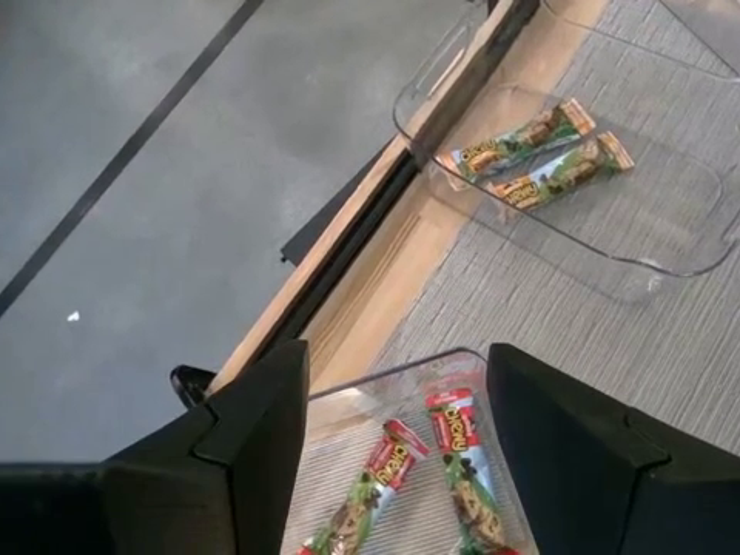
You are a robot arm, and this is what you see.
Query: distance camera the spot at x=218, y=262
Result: 1.54 metres
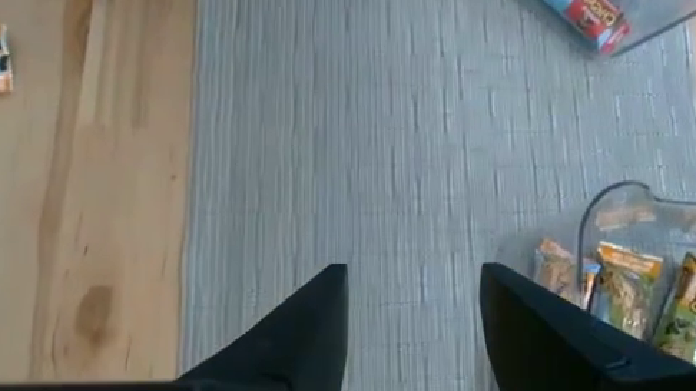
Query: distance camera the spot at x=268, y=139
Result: 0.29 metres
